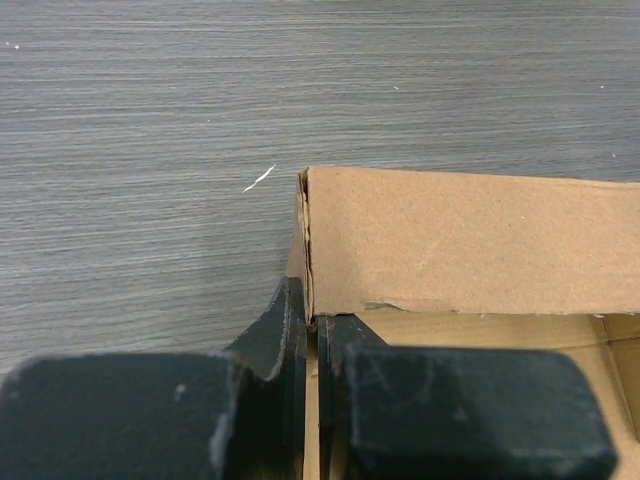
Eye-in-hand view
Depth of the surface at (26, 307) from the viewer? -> Looks like 19.1 centimeters.
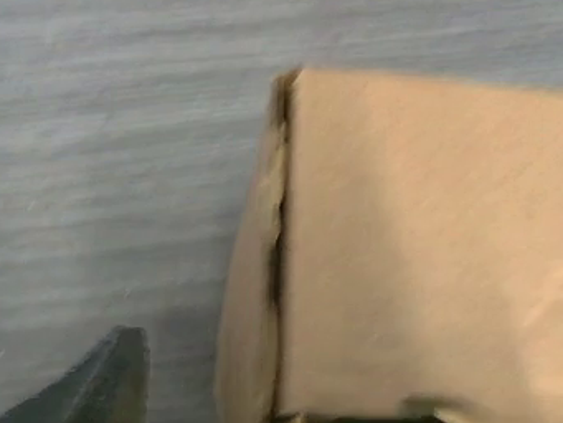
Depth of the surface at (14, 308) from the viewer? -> Looks like 16.4 centimeters.
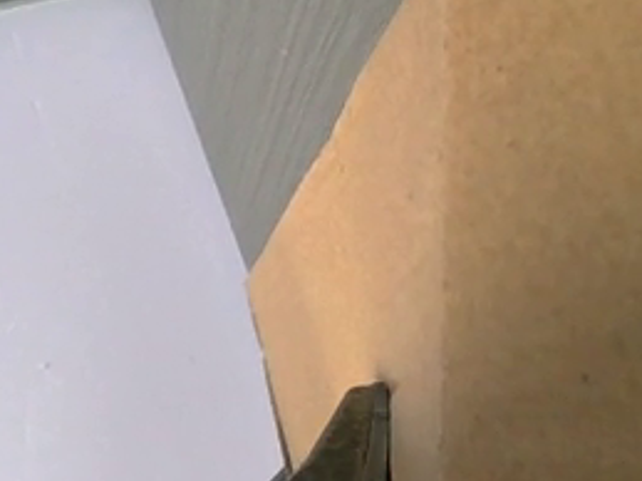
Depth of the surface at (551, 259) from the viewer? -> Looks like 8.1 centimeters.
